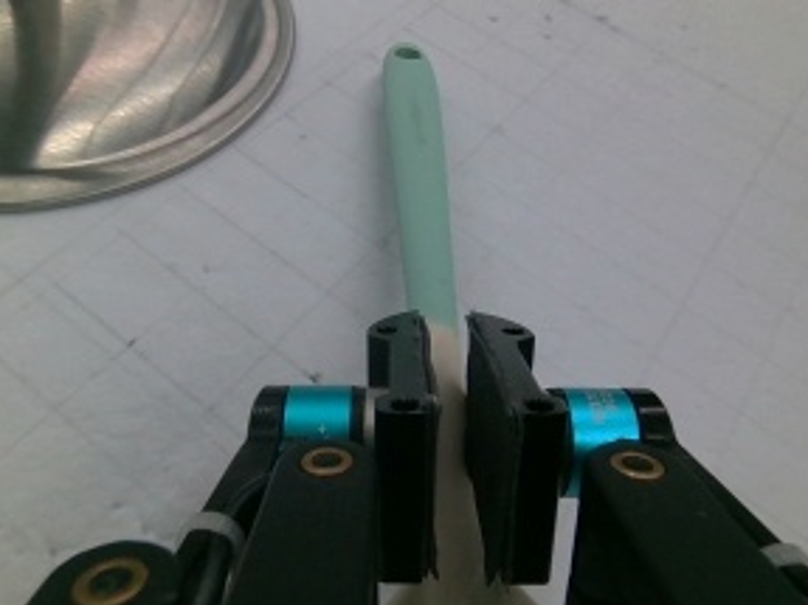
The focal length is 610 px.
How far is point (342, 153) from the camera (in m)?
0.170
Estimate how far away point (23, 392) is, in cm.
12.4
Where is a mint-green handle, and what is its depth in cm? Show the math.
Position in the image: (423, 184)
Endpoints: (395, 189), (445, 184)
Apparent size = sqrt((445 - 395)^2 + (189 - 184)^2) = 50 px
Real size: about 1.2 cm
Distance = focal length * real size / apparent size = 610 * 1.2 / 50 = 14.6 cm
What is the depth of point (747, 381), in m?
0.149
